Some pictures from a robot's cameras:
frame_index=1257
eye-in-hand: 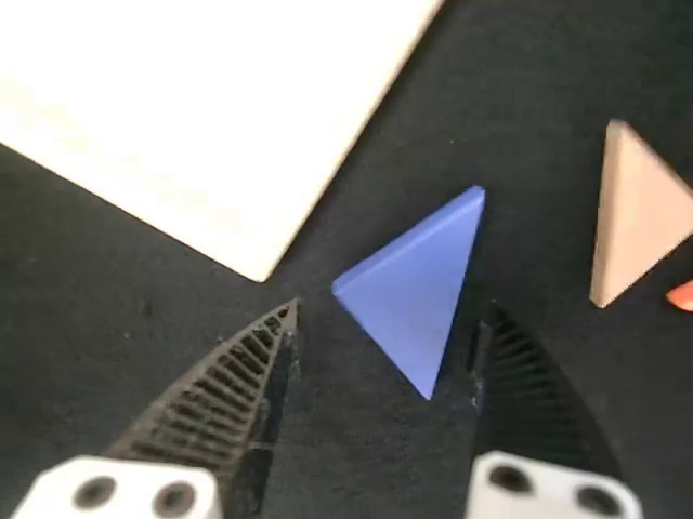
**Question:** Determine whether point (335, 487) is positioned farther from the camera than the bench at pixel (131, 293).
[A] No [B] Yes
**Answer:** [B]

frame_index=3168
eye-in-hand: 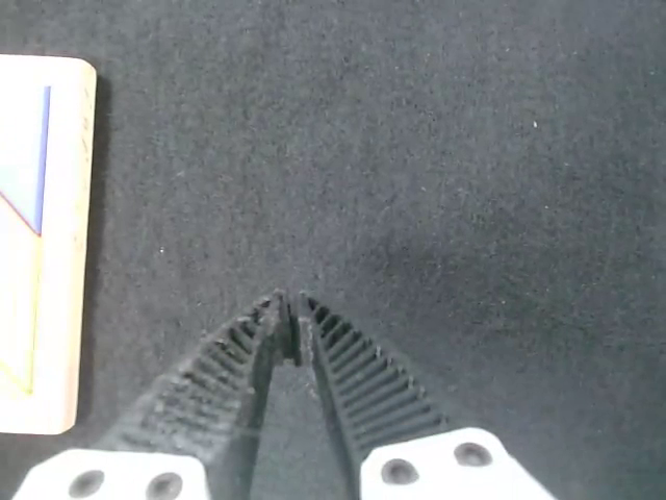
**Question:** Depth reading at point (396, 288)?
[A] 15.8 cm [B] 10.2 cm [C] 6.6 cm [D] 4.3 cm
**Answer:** [A]

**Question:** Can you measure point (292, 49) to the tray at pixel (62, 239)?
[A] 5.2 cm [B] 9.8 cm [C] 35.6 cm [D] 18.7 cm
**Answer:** [B]

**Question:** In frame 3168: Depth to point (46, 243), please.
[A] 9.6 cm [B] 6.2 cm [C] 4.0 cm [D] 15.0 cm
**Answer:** [D]

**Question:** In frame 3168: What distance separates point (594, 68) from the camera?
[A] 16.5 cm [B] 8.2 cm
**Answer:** [A]

